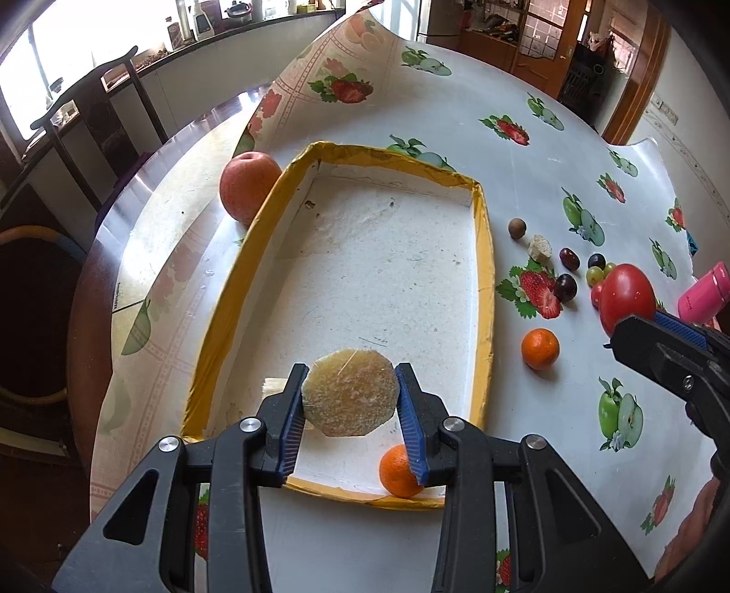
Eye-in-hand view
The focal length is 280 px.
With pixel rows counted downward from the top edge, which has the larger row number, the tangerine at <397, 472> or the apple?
The tangerine.

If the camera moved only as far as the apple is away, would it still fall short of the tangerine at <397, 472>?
No.

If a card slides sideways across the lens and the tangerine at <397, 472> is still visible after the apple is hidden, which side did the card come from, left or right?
Left.

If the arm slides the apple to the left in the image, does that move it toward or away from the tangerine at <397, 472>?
Away from.

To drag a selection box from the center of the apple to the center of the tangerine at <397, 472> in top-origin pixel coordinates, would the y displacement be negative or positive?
Positive.

